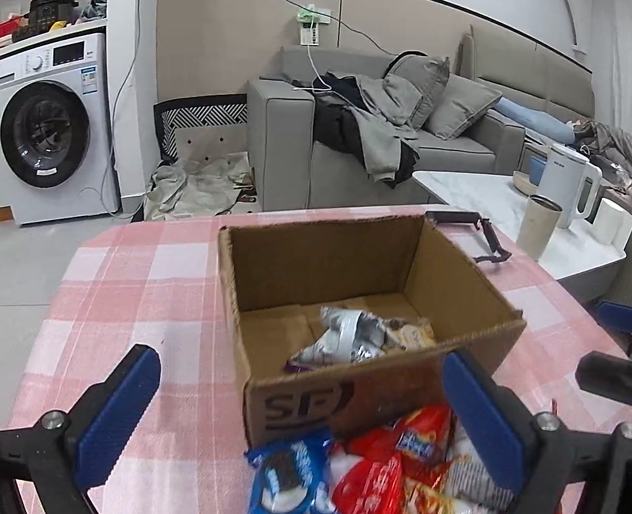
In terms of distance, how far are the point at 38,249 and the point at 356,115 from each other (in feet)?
6.657

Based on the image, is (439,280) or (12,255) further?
(12,255)

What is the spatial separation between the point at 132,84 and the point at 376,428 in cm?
199.7

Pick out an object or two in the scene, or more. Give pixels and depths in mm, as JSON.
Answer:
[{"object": "white kettle", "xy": [570, 183], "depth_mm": 977}, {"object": "blue Oreo pack", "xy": [292, 486], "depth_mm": 214}, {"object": "silver packet", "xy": [338, 340], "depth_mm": 331}, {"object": "pink checked tablecloth", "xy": [135, 302], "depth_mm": 437}, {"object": "sofa", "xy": [449, 146], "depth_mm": 1899}, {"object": "open cardboard box", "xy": [289, 269], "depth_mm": 411}]

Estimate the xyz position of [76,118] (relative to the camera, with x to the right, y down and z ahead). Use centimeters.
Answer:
(-129.9, -75.1, 139.3)

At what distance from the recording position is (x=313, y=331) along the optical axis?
0.418 metres

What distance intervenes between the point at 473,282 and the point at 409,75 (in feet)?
6.816

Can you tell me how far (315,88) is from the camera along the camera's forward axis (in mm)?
1892

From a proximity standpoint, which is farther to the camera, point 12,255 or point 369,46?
point 369,46

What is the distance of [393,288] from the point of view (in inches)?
18.90

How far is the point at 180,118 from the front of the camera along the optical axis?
2.256 metres

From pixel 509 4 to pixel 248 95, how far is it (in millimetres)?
2557

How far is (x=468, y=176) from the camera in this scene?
1505 mm

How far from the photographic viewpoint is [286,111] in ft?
5.793

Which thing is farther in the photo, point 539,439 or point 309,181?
point 309,181

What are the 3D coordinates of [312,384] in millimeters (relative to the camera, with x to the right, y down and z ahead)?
(-2, 88, 222)

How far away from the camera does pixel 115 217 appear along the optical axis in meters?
1.842

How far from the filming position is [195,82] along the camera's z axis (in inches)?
83.30
